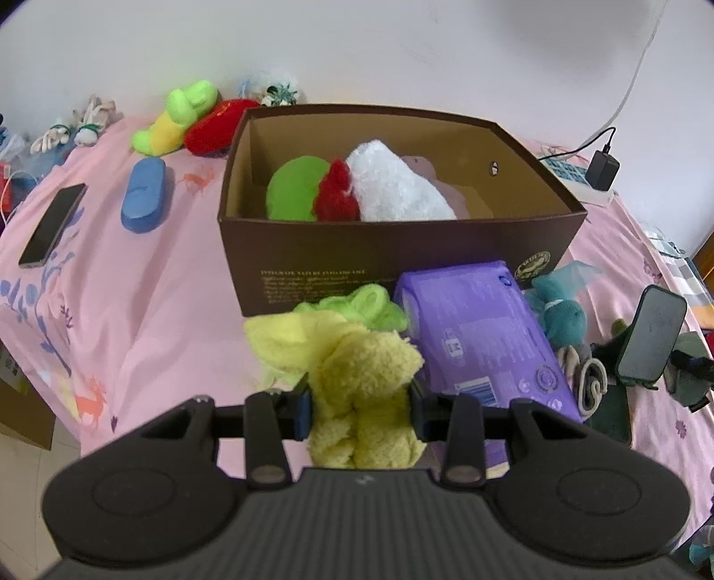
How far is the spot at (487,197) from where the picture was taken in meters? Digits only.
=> 0.430
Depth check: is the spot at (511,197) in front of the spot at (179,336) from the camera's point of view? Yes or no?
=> no
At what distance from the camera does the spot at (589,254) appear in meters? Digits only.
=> 0.405
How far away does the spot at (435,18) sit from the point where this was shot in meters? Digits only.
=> 0.436
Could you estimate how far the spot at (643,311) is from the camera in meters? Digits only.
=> 0.202
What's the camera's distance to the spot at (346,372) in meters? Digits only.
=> 0.119
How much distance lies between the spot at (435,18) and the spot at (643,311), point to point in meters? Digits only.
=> 0.580
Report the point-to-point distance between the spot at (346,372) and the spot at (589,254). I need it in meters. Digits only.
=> 0.447
